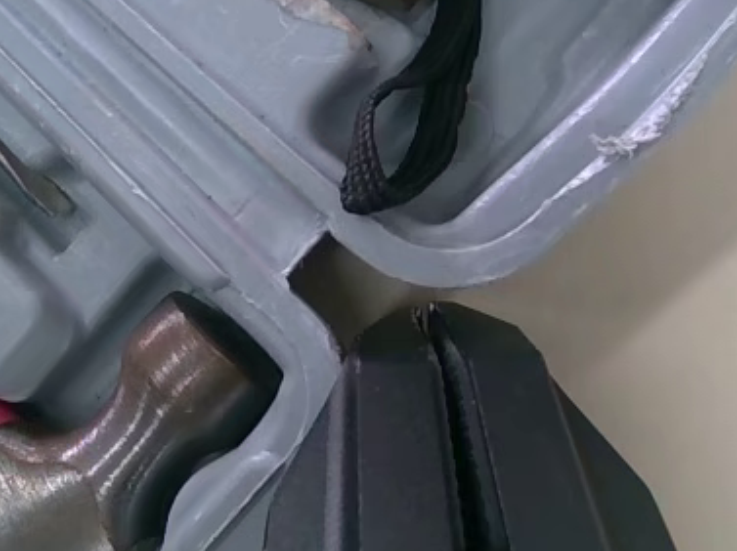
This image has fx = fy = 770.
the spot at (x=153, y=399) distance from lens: 9.4 centimetres
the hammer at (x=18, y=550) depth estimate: 9.4 centimetres
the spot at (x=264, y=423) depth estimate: 8.8 centimetres
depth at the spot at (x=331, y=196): 8.9 centimetres
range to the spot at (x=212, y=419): 9.2 centimetres
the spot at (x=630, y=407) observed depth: 9.9 centimetres
